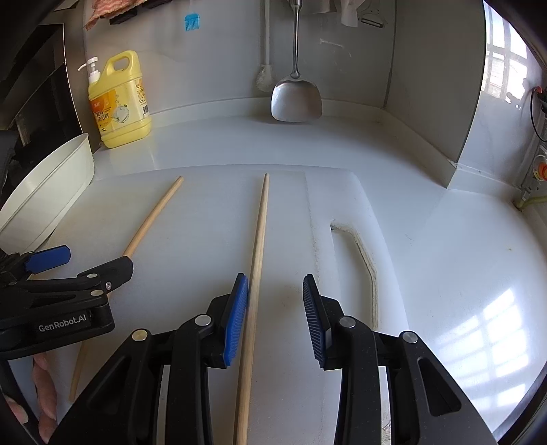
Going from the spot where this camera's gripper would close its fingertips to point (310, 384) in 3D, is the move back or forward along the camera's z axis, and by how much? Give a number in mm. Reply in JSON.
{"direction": "back", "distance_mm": 39}

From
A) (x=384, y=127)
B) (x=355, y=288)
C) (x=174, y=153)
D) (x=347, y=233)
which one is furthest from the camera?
(x=384, y=127)

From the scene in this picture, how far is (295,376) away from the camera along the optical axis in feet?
0.31

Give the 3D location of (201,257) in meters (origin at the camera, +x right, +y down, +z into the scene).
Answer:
(-0.053, 0.017, 0.144)

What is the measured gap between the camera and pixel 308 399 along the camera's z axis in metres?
0.09

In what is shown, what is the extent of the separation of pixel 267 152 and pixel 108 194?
0.23 meters

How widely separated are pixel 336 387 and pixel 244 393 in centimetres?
4.9

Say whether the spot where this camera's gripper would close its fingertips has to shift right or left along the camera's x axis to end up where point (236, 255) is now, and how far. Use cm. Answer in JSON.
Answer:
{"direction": "left", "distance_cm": 2.8}

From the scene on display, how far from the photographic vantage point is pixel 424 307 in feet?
0.41

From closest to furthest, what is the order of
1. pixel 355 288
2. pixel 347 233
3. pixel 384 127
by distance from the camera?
pixel 355 288, pixel 347 233, pixel 384 127

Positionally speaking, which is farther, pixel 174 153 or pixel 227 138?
pixel 227 138

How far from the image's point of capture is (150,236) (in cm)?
15.7

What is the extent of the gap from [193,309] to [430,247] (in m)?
0.21

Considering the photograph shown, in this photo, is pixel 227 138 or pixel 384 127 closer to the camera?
pixel 227 138

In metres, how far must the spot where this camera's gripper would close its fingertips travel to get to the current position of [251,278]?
0.02

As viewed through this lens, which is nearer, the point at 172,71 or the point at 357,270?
the point at 357,270

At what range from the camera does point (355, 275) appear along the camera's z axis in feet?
0.45

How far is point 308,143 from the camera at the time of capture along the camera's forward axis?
0.965 feet

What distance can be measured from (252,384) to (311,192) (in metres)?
0.17

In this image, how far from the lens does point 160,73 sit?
0.32 metres

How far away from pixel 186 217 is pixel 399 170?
282 mm

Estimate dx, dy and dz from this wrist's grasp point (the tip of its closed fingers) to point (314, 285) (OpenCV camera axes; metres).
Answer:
(0.019, -0.010, -0.025)

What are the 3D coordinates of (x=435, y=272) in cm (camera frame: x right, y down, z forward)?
(14.3, 3.5, 14.5)

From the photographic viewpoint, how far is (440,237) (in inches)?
6.82

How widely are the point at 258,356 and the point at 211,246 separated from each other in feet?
0.28

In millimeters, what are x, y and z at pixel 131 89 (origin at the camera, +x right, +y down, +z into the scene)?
(-293, -294, 275)

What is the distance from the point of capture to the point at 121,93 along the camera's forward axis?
0.27 m
